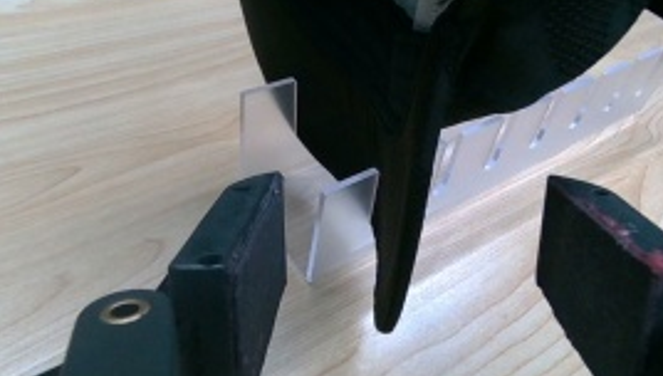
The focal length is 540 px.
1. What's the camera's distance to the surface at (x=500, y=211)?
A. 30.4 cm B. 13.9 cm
A
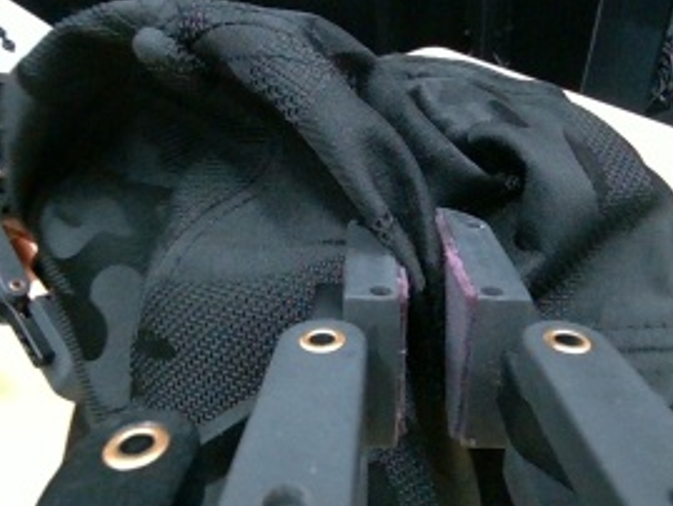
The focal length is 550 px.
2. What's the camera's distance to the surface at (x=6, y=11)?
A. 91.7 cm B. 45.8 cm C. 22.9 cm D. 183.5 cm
C
